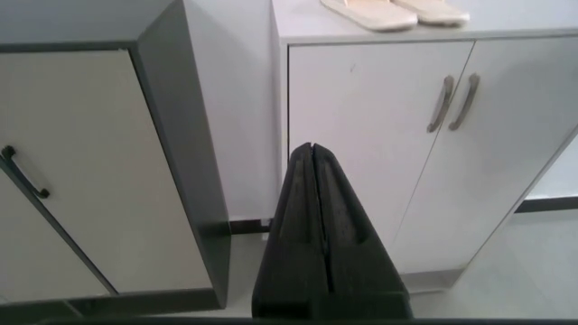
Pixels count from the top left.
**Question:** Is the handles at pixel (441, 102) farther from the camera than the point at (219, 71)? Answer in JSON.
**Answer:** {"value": false}

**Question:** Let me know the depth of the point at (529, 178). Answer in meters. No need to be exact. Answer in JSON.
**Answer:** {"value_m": 0.60}

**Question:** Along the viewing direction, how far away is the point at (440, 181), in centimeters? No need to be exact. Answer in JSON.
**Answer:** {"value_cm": 59}

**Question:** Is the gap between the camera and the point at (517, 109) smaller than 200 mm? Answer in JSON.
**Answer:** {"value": false}

